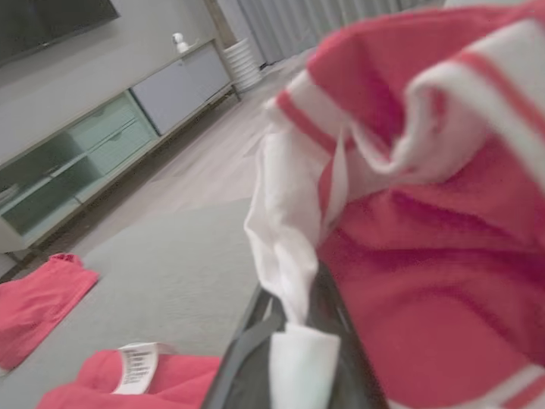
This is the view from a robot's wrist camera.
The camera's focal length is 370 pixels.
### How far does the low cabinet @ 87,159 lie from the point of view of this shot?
Roughly 2.06 m.

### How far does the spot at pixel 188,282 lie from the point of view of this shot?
Roughly 0.32 m.

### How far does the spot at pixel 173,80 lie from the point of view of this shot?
Roughly 2.56 m.

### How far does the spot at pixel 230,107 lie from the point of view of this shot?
Roughly 3.08 m.

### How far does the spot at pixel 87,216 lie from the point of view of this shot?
Roughly 2.27 m.

